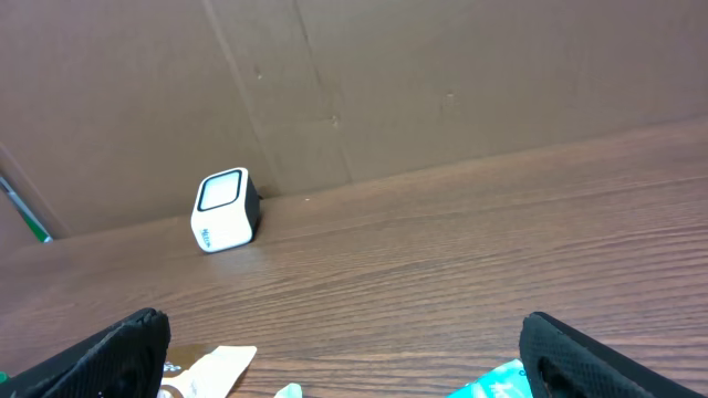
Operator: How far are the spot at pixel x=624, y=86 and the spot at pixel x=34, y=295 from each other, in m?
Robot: 1.010 m.
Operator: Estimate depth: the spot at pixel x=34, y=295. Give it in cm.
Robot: 61.9 cm.
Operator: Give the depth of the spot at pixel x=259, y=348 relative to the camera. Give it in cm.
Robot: 35.6 cm.
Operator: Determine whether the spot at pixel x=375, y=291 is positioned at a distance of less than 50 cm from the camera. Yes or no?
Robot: Yes.
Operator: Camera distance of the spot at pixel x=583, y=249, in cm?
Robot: 35.1 cm.
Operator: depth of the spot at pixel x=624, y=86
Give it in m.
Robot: 0.516 m.
